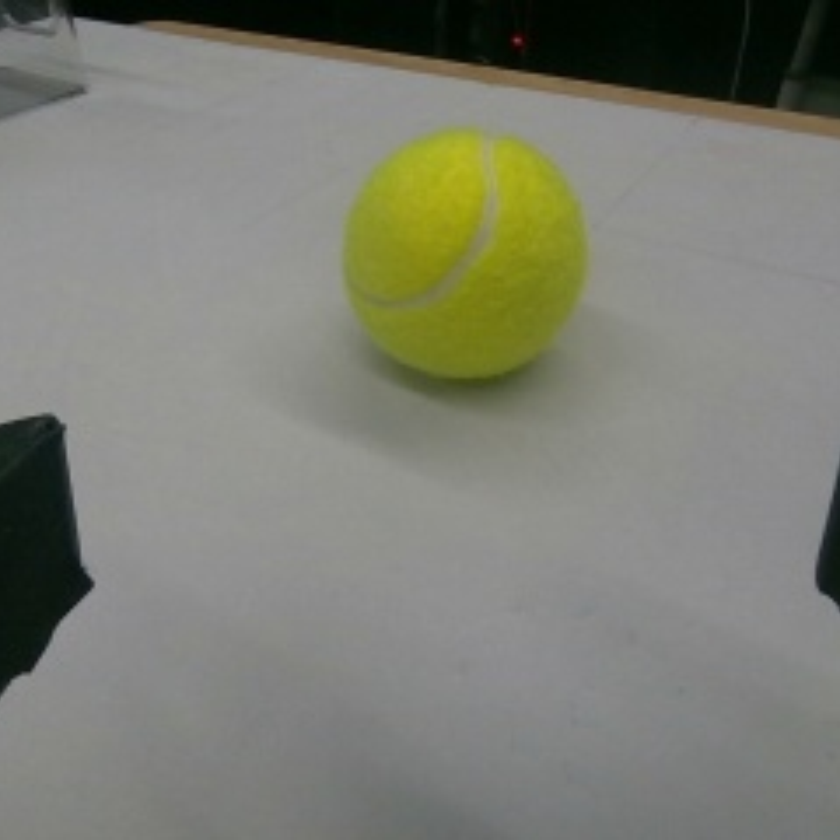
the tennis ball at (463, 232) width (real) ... 6.1 cm
